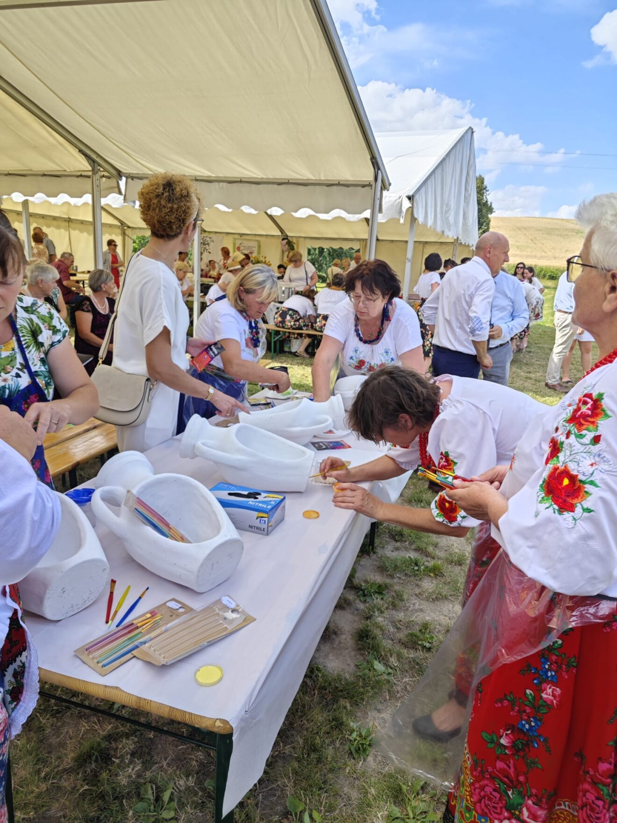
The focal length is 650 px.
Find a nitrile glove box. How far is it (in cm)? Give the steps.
Pixel: (251, 507)
Endpoints: (210, 490), (284, 519)
Apparent size = √((284 - 210)² + (519 - 490)²) = 79 px
Actual size ≈ 22.6 cm
Distance from the camera = focal length × actual size / apparent size = 650 × 22.6 / 79 = 185.9 cm
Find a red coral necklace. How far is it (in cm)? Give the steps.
Pixel: (425, 447)
Endpoints: (424, 467), (436, 406)
Apparent size = √((436 - 424)² + (467 - 406)²) = 62 px
Actual size ≈ 18.6 cm
Distance from the camera = focal length × actual size / apparent size = 650 × 18.6 / 62 = 195.0 cm
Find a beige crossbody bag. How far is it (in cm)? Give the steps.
Pixel: (120, 384)
Endpoints: (125, 425), (133, 255)
Apparent size = √((133 - 125)² + (425 - 255)²) = 170 px
Actual size ≈ 62.4 cm
Distance from the camera = focal length × actual size / apparent size = 650 × 62.4 / 170 = 238.6 cm
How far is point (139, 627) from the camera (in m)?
1.44
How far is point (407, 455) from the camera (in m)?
2.23
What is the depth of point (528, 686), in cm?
137.7
